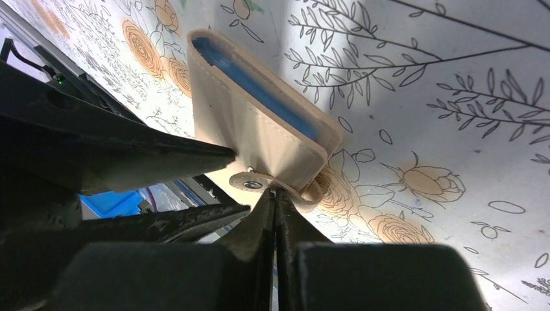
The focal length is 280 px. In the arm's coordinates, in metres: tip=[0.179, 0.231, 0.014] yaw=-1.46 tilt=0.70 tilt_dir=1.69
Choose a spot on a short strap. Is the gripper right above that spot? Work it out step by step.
Short strap: pixel (250, 183)
Going straight down, the gripper lands at: (292, 177)
Gap right in the picture ≈ -0.011 m
Gap up in the picture ≈ 0.006 m (measured in the arm's xy plane; from this camera angle, the point appears below the landing spot)
Picture right, in the arm's axes = (cos(yaw), sin(yaw)) = (cos(-1.46), sin(-1.46)) = (0.111, -0.994)
Picture up, in the arm's axes = (-sin(yaw), cos(yaw)) = (0.994, 0.111)
Move = gap right × picture right + gap up × picture up = -0.011 × (0.111, -0.994) + 0.006 × (0.994, 0.111) = (0.005, 0.012) m
Target = tip + move = (0.179, 0.231) + (0.005, 0.012) = (0.184, 0.243) m
Distance to move = √(0.005² + 0.012²) = 0.013 m
Lined up (within 0.02 m)? 0.013 < 0.02, so yes
